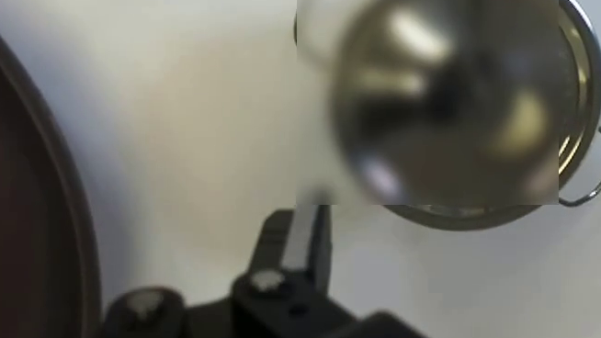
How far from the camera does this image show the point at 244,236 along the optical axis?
0.316m

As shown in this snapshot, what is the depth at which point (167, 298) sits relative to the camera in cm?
11.3

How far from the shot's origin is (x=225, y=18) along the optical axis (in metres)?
0.294

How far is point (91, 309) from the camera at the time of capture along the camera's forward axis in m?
0.274

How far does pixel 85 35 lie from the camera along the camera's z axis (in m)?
0.298

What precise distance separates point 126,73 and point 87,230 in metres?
0.073

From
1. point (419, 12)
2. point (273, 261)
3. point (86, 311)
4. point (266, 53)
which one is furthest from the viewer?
point (266, 53)

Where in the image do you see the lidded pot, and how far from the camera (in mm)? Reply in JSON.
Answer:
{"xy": [585, 83], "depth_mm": 227}

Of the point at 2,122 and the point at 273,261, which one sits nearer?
the point at 273,261

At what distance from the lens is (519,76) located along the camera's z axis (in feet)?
0.739

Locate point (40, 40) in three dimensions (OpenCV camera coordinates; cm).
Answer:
(-10.8, -5.5, 29.9)

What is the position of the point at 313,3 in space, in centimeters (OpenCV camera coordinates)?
(0.6, -7.2, 29.1)

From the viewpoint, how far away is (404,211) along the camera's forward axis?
243mm

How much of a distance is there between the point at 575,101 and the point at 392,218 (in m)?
0.111

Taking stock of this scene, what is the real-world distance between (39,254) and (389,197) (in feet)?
0.560

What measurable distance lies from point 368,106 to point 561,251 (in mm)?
146

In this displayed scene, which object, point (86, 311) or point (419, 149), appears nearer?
point (419, 149)

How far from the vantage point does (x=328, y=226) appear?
14.6 centimetres
